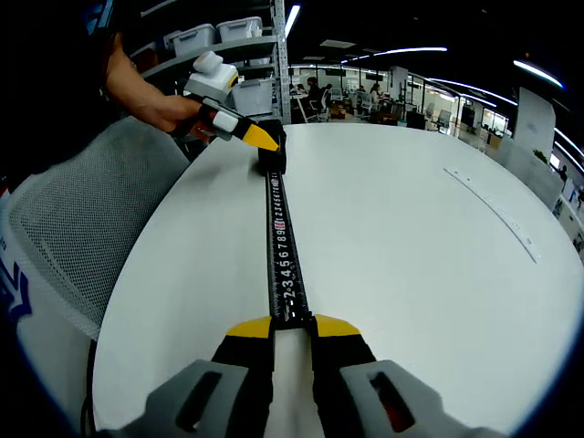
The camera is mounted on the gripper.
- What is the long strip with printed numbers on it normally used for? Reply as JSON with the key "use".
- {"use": "measuring lengths"}
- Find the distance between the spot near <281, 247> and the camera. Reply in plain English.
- The spot near <281, 247> has a depth from the camera of 6.7 in.
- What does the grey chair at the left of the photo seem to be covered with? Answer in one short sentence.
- It seems to be covered with mesh fabric.
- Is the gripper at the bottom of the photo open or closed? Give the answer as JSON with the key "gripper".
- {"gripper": "closed"}
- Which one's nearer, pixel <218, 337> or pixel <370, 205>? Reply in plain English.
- Between pixel <218, 337> and pixel <370, 205>, the lens is nearest to pixel <218, 337>.
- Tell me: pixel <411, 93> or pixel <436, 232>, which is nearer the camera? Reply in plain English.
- Of pixel <436, 232> and pixel <411, 93>, the one nearer the lens is pixel <436, 232>.
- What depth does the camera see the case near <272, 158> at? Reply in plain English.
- The estimated depth of the case near <272, 158> from the camera is 11.3 in.
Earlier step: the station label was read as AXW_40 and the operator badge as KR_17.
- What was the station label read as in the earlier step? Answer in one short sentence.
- The station label was read as AXW_40.
